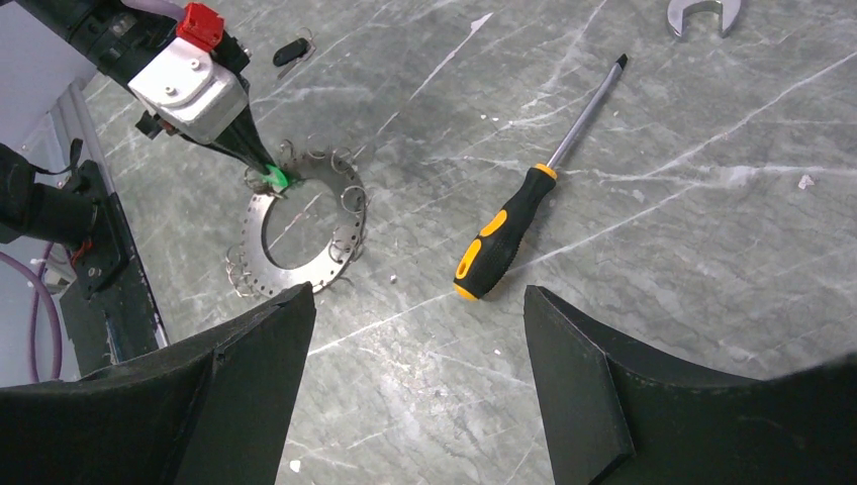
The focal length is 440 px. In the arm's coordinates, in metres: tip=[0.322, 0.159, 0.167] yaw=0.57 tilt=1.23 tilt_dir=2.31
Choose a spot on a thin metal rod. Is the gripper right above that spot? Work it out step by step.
Thin metal rod: at (561, 154)
Going straight down, the gripper lands at: (529, 340)
Offset right in the picture ≈ 0.032 m
Offset up in the picture ≈ 0.124 m
Picture right, in the arm's axes = (cos(yaw), sin(yaw)) = (cos(0.57), sin(0.57)) = (0.842, 0.540)
Picture up, in the arm's axes = (-sin(yaw), cos(yaw)) = (-0.540, 0.842)
Move = offset right × picture right + offset up × picture up = 0.032 × (0.842, 0.540) + 0.124 × (-0.540, 0.842) = (-0.040, 0.122) m
New position = tip + move = (0.322, 0.159) + (-0.040, 0.122) = (0.282, 0.281) m
Length of the move = √((-0.040)² + 0.122²) = 0.128 m
Lined up (within 0.02 m)? 0.128 ≥ 0.02, so no
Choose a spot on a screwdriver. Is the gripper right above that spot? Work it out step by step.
Screwdriver: at (489, 257)
Going straight down, the gripper lands at: (529, 340)
Offset right in the picture ≈ -0.015 m
Offset up in the picture ≈ 0.050 m
Picture right, in the arm's axes = (cos(yaw), sin(yaw)) = (cos(0.57), sin(0.57)) = (0.842, 0.540)
Picture up, in the arm's axes = (-sin(yaw), cos(yaw)) = (-0.540, 0.842)
Move = offset right × picture right + offset up × picture up = -0.015 × (0.842, 0.540) + 0.050 × (-0.540, 0.842) = (-0.040, 0.034) m
New position = tip + move = (0.322, 0.159) + (-0.040, 0.034) = (0.282, 0.193) m
Length of the move = √((-0.040)² + 0.034²) = 0.052 m
Lined up (within 0.02 m)? 0.052 ≥ 0.02, so no
